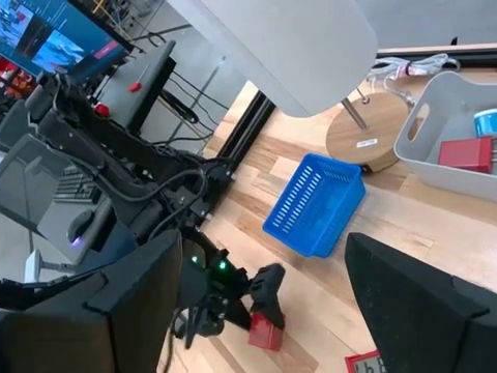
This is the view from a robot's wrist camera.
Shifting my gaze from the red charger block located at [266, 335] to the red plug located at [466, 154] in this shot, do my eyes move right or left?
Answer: right
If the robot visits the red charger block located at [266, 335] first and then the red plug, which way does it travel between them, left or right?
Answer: right
